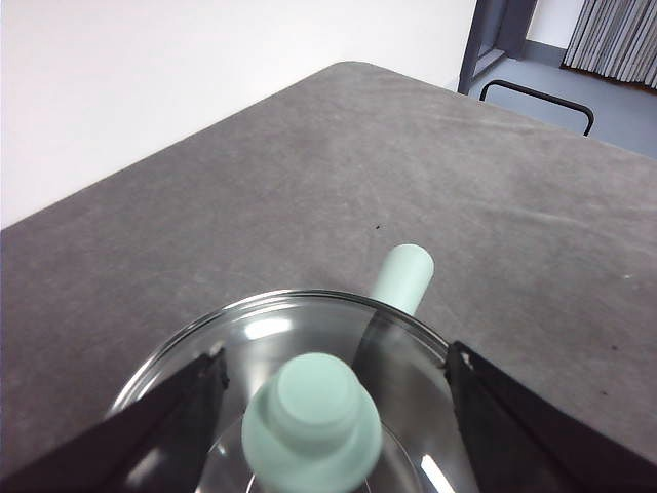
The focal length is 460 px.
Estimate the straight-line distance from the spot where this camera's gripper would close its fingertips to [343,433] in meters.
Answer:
0.044

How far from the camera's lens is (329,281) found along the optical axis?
439 millimetres

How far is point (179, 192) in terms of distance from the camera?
0.520 meters

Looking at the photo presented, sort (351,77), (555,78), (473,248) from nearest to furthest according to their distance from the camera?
(473,248), (351,77), (555,78)

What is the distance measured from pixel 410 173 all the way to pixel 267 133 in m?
0.200

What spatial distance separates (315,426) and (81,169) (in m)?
0.467

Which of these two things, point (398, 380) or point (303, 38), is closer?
point (398, 380)

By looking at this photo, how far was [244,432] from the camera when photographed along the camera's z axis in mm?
169

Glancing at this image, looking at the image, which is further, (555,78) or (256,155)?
(555,78)

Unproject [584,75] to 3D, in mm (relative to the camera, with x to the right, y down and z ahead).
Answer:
(1539, -1063, 2904)

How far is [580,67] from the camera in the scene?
2.920 metres

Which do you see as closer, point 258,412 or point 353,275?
point 258,412

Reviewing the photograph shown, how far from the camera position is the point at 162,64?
52.9 centimetres

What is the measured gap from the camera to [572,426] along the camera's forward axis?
0.264 ft

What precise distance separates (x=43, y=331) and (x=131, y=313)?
0.066 m

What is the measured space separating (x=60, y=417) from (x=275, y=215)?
0.267m

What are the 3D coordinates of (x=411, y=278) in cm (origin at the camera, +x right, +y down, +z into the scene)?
(4.6, 2.0, 28.4)

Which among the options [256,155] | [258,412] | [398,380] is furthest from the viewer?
[256,155]

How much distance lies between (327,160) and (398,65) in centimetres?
54.9

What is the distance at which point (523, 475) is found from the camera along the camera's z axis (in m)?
0.082

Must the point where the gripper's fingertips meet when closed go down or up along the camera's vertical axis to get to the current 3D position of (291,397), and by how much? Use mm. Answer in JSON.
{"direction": "down", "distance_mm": 19}

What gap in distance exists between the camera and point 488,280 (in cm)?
45.5

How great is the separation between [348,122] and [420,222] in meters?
0.225

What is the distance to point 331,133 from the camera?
64.1 centimetres

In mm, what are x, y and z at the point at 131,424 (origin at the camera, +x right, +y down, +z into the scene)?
(-37, 32, 84)

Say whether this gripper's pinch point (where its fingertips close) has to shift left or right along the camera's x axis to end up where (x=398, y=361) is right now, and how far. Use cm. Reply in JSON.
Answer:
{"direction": "right", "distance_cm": 3.0}

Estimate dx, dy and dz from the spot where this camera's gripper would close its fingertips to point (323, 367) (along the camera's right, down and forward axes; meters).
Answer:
(-0.005, 0.012, 0.037)
